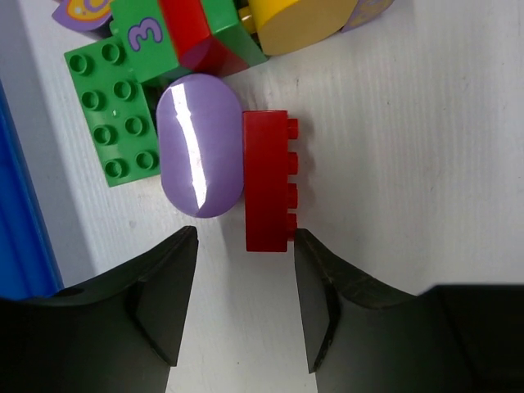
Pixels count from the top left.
Operator: A person stands across from the camera looking straight at it. To that person, is the green brick at (x=226, y=26) on the left or right side of the green lego at (x=113, y=101)?
Robot: left
Operator: Suppose the red lego at (x=268, y=128) and the green lego at (x=113, y=101) trade spots. Would the red lego at (x=268, y=128) then be the one farther left in the image?
Robot: yes
